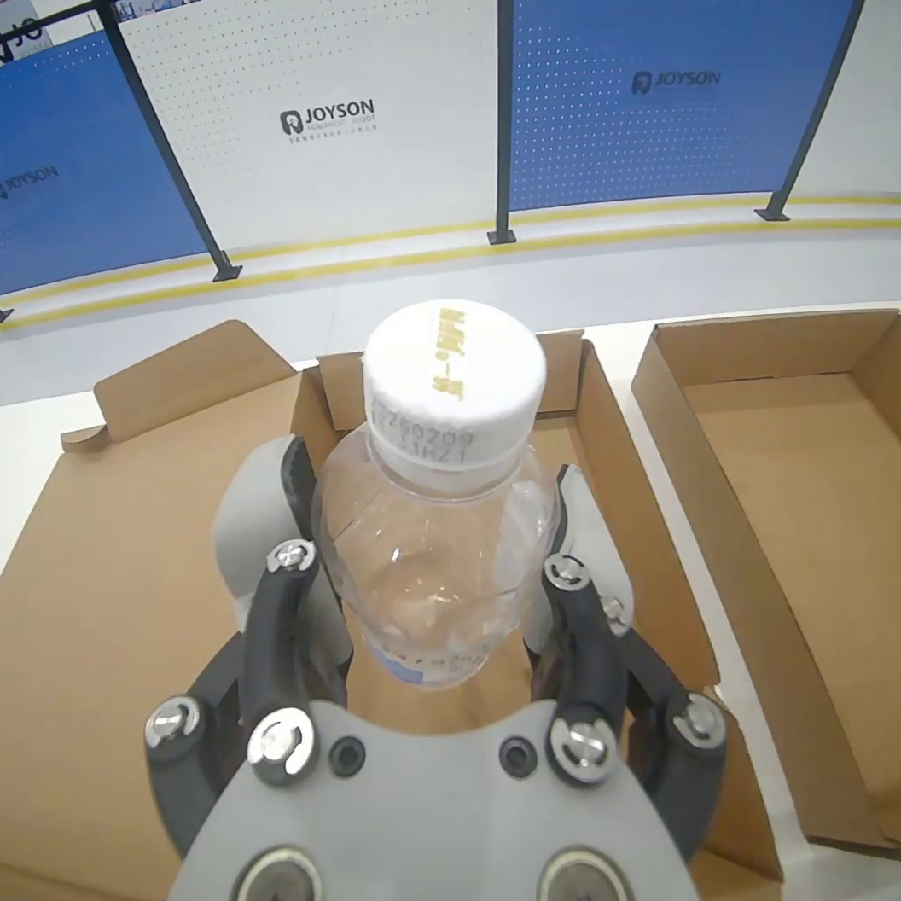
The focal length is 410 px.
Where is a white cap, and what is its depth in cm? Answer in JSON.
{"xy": [453, 374], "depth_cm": 7.7}
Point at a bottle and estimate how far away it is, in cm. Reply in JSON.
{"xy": [434, 511], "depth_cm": 9.4}
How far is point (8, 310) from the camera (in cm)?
223.1
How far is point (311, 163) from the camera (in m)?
1.822
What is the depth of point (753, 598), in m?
0.215
